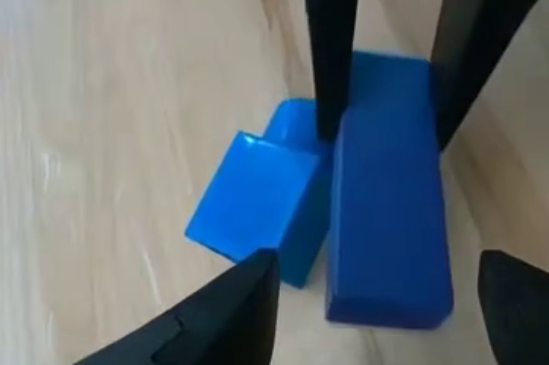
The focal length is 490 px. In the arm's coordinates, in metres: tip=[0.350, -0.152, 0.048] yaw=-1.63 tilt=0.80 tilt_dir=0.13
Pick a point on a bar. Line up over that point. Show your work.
Bar: at (385, 219)
Going straight down, the gripper lands at: (379, 279)
Offset right in the picture ≈ 0.002 m
Offset up in the picture ≈ 0.012 m
Picture right, in the arm's axes = (cos(yaw), sin(yaw)) = (cos(-1.63), sin(-1.63)) = (-0.059, -0.998)
Picture up, in the arm's axes = (-sin(yaw), cos(yaw)) = (0.998, -0.059)
Move = offset right × picture right + offset up × picture up = 0.002 × (-0.059, -0.998) + 0.012 × (0.998, -0.059) = (0.012, -0.003) m
Target = tip + move = (0.350, -0.152) + (0.012, -0.003) = (0.362, -0.155) m
Length of the move = √(0.012² + (-0.003)²) = 0.012 m
Already lined up (within 0.02 m)? 0.012 < 0.02, so yes
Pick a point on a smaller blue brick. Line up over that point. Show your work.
Smaller blue brick: at (254, 204)
Going straight down, the gripper lands at: (379, 279)
Offset right in the picture ≈ -0.040 m
Offset up in the picture ≈ 0.032 m
Picture right, in the arm's axes = (cos(yaw), sin(yaw)) = (cos(-1.63), sin(-1.63)) = (-0.059, -0.998)
Picture up, in the arm's axes = (-sin(yaw), cos(yaw)) = (0.998, -0.059)
Move = offset right × picture right + offset up × picture up = -0.040 × (-0.059, -0.998) + 0.032 × (0.998, -0.059) = (0.034, 0.038) m
Target = tip + move = (0.350, -0.152) + (0.034, 0.038) = (0.384, -0.114) m
Length of the move = √(0.034² + 0.038²) = 0.051 m
Already lined up (within 0.02 m)? 0.051 ≥ 0.02, so no
